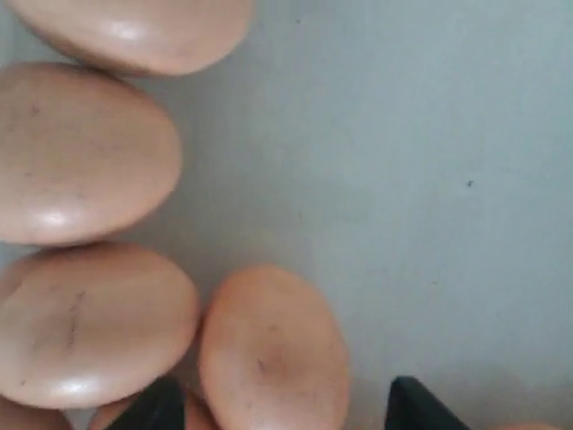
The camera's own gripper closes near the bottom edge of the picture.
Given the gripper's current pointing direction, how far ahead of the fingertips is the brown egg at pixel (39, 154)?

23 mm more.

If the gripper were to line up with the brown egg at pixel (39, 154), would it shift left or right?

Left, that's it.

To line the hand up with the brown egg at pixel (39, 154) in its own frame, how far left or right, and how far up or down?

It's 52 mm left and 50 mm up in the gripper's frame.

